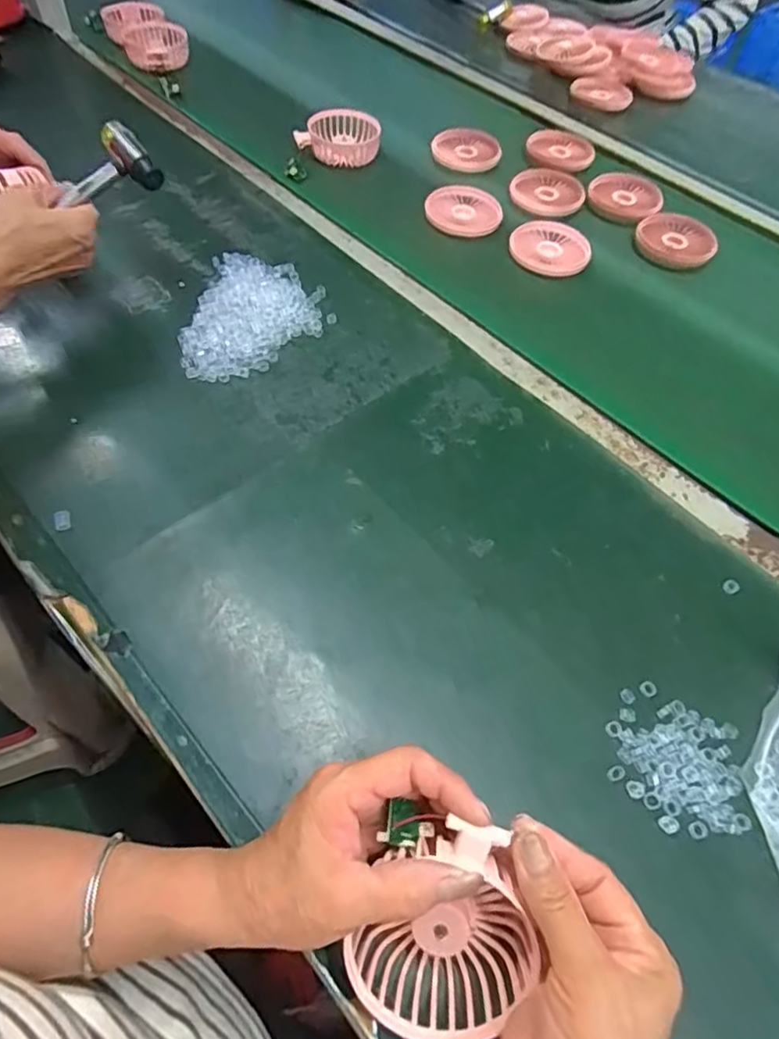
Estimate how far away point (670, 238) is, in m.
0.681
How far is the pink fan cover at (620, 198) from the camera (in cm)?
73.6
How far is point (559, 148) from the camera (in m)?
0.785
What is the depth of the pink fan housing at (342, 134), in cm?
74.6
